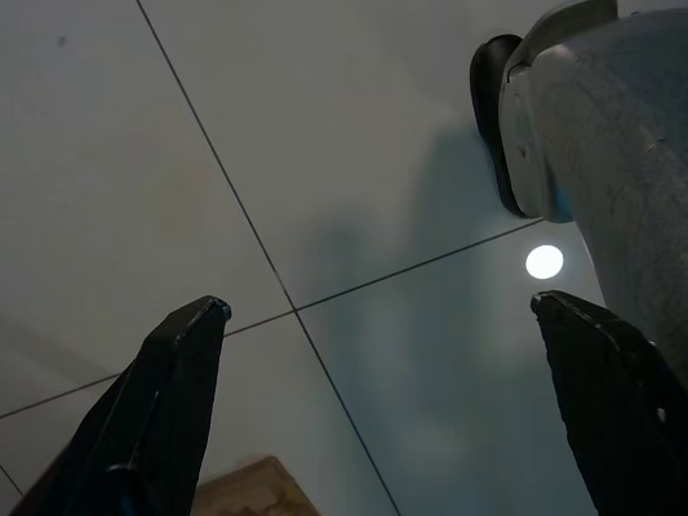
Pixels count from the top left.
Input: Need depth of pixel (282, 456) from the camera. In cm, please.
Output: approx. 73.0 centimeters
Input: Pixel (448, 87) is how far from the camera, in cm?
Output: approx. 55.9 centimeters
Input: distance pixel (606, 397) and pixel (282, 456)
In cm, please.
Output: approx. 70.4 centimeters
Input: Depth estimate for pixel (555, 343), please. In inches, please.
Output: approx. 4.0 inches
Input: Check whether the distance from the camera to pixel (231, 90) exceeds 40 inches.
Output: nope
